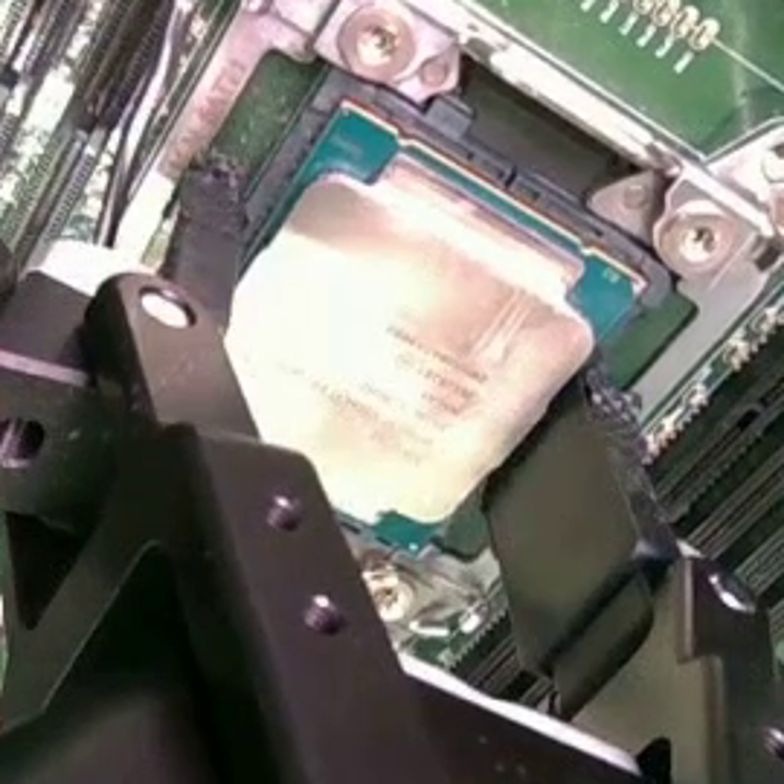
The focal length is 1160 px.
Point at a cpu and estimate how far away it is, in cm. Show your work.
Position in the image: (422, 320)
Opposite edges: (281, 215), (532, 427)
Size in the image = √((532 - 281)² + (427 - 215)²) = 329 px
True size ≈ 4.4 cm
Distance = focal length · true size / size in the image = 1160 · 4.4 / 329 = 15.5 cm
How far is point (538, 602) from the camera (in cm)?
13.5
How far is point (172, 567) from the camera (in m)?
0.08
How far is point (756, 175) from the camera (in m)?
0.14
